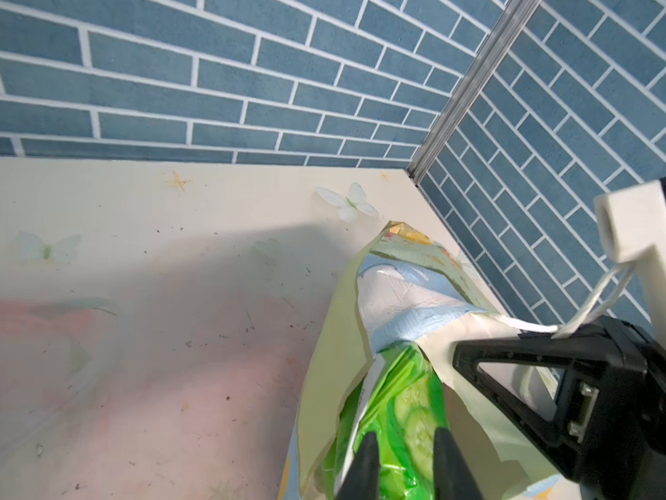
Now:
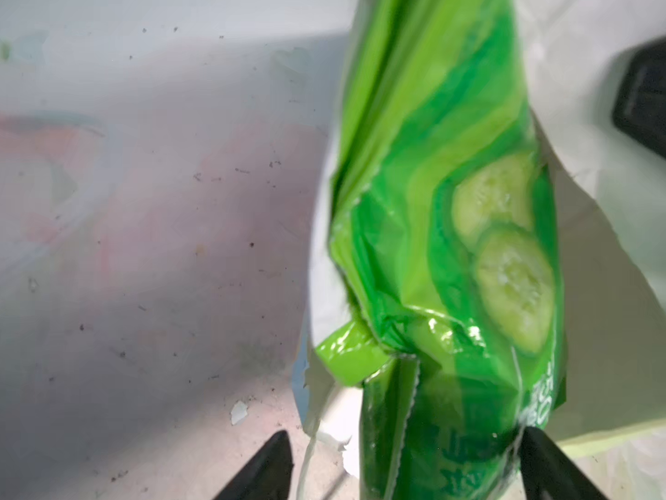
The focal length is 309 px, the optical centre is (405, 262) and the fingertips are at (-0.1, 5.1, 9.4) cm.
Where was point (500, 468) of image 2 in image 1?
out of view
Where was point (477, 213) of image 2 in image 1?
[404, 405]
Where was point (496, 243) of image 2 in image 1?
[413, 420]
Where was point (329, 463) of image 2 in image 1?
out of view
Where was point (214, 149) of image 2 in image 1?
[203, 320]
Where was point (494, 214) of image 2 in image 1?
[412, 403]
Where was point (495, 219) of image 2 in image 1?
[412, 406]
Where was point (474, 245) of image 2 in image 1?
[404, 424]
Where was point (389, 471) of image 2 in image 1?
out of view
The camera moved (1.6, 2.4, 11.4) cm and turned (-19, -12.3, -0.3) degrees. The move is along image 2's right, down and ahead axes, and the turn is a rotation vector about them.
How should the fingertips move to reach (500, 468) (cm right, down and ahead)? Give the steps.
Match in image 1: out of view, so can't triangulate
Depth ≈ 8.9 cm
Right of the camera ≈ 2.8 cm
Down from the camera ≈ 5.5 cm
From the fingertips = (right, down, depth) - fingertips = (2.8, 5.5, 8.9) - (-0.1, 5.1, 9.4) = (2.9, 0.4, -0.5) cm
Between the fingers? maybe
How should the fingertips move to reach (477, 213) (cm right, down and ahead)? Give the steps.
Match in image 1: (404, 405)
Lens distortion: small, but non-square pixels can throw off triangulation
Depth ≈ 8.3 cm
Right of the camera = (x - centre x) · depth / focal length = (477 - 405) · 8.3 / 309 = 1.9 cm
Down from the camera = (y - centre y) · depth / focal length = (213 - 262) · 8.3 / 309 = -1.3 cm
From the fingertips = (right, down, depth) - fingertips = (1.9, -1.3, 8.3) - (-0.1, 5.1, 9.4) = (2.0, -6.4, -1.1) cm
Between the fingers? no
